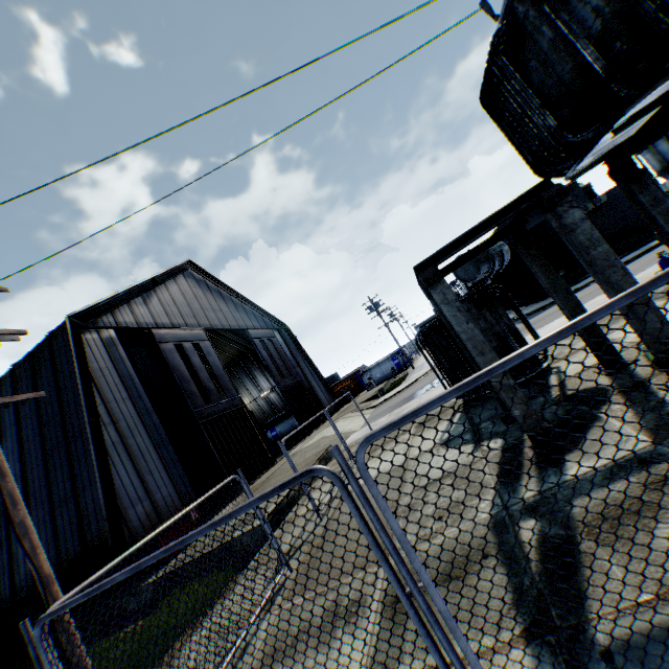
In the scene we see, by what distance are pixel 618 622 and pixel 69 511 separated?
16392 mm

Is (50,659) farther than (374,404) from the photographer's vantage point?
No

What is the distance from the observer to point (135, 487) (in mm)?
13516

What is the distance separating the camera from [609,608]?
2.62 meters

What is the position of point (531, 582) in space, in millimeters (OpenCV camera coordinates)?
(1908, 2403, 3238)

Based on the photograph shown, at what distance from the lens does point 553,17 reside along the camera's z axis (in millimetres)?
4984

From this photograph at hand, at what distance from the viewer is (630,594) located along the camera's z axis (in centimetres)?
263

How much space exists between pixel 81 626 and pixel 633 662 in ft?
50.9

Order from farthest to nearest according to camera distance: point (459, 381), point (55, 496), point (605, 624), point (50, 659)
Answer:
point (55, 496) > point (459, 381) > point (50, 659) > point (605, 624)

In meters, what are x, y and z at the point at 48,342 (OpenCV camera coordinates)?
(-12.78, 0.35, 14.95)

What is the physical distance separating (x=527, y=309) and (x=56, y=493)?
31414 mm

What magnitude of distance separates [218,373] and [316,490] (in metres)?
13.1

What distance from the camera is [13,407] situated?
50.3ft

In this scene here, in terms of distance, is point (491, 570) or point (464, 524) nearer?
point (491, 570)

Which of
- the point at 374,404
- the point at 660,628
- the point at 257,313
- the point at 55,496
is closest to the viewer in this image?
the point at 660,628

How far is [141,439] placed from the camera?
49.0ft

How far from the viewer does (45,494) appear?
1332 centimetres

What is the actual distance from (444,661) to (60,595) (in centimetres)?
640

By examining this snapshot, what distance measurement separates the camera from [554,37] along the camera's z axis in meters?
5.36

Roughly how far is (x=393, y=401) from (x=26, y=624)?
69.5 feet

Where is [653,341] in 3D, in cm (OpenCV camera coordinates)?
(459, 10, 480)

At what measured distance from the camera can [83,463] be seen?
503 inches
